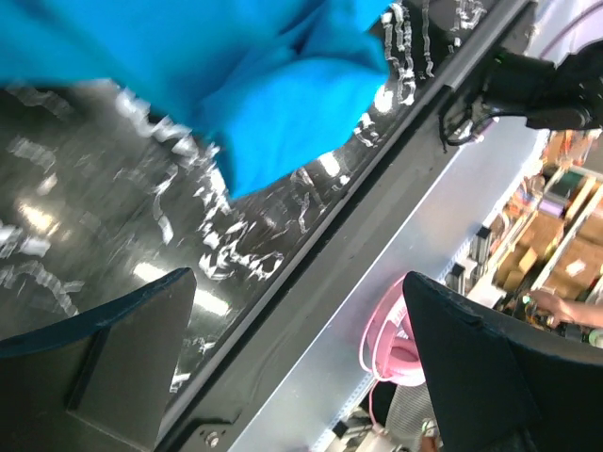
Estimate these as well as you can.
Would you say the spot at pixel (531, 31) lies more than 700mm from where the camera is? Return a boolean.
false
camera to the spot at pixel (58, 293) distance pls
approximately 199mm
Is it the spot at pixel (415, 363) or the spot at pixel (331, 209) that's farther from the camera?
the spot at pixel (415, 363)
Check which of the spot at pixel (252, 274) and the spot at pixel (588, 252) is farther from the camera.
the spot at pixel (588, 252)
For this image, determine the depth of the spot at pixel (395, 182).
approximately 418mm
